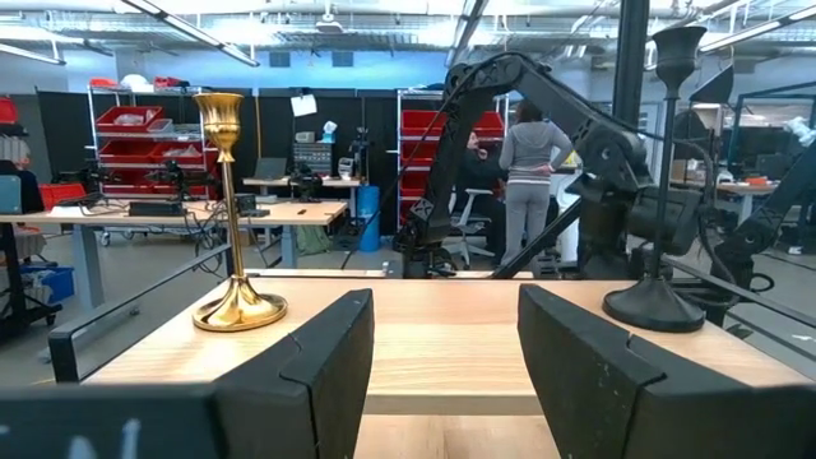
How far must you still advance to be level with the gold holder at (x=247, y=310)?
164 mm
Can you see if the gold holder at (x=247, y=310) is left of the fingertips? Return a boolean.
True
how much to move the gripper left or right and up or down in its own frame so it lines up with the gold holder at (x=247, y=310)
129 mm to the left and 99 mm down
